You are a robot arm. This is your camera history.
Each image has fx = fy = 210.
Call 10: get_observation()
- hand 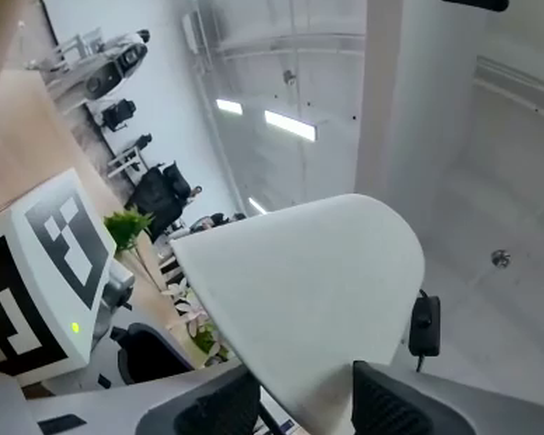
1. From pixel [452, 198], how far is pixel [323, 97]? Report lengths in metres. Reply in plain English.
Approximately 2.66 metres.
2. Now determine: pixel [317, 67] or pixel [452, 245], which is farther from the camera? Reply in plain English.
That's pixel [317, 67].
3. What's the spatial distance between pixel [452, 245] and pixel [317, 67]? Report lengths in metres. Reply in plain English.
Somewhere around 3.60 metres.
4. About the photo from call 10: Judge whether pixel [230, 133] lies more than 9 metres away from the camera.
no
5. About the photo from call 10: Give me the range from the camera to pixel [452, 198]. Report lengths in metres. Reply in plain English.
About 2.26 metres.
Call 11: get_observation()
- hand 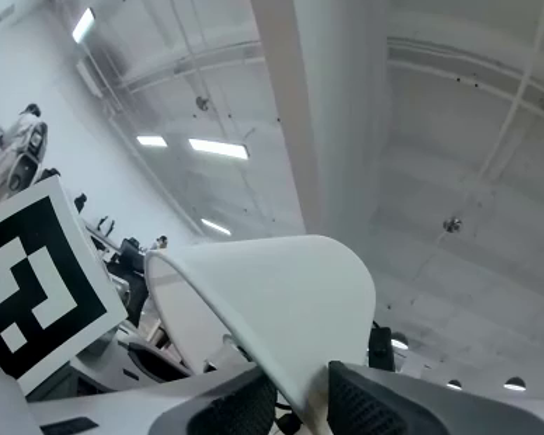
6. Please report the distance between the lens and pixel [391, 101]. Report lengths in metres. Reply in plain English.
About 2.13 metres from the camera.
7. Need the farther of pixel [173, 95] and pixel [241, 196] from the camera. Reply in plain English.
Pixel [241, 196] is further.
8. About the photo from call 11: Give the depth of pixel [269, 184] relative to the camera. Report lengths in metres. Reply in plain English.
Estimated at 4.70 metres.
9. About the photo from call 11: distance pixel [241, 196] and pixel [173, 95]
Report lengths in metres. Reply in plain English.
My estimate is 2.85 metres.
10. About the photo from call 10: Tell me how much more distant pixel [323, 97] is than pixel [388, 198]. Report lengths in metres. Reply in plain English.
I'd say 1.83 metres.
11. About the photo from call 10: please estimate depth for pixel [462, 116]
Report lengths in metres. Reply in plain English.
1.75 metres.
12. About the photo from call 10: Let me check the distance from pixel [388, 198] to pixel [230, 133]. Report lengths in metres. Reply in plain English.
That's roughly 6.08 metres.
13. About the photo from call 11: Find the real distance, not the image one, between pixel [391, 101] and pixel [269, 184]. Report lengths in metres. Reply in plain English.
roughly 2.99 metres
